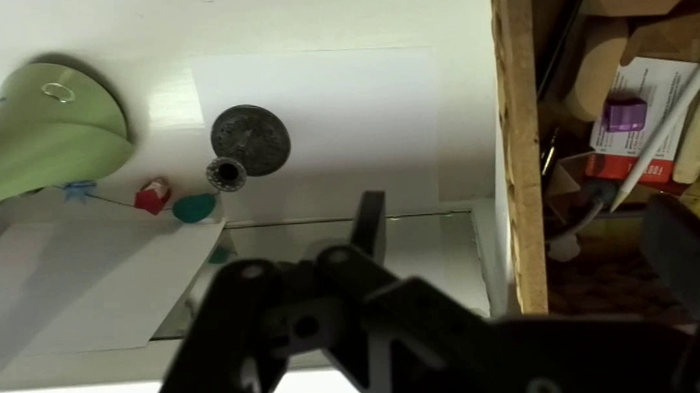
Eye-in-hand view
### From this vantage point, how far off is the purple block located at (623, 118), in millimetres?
Looks like 316 mm.

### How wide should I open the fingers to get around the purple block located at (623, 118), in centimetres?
Maybe 2.6 cm.

